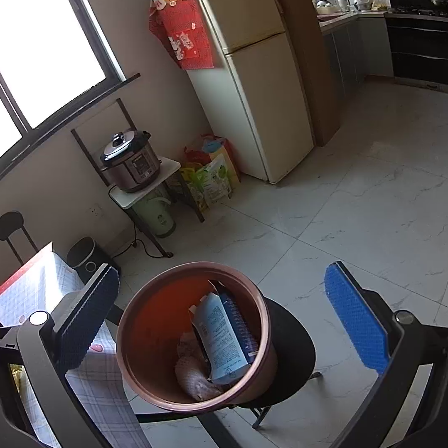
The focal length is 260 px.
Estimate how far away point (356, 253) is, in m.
1.059
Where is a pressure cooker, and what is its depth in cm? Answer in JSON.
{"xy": [131, 163], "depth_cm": 121.9}
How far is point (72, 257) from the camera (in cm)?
139.4
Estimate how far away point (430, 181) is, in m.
1.136
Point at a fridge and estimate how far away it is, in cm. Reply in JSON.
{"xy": [252, 95], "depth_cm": 128.2}
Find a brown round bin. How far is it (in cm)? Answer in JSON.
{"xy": [154, 318], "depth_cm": 43.8}
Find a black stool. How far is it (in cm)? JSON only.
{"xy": [11, 221], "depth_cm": 103.0}
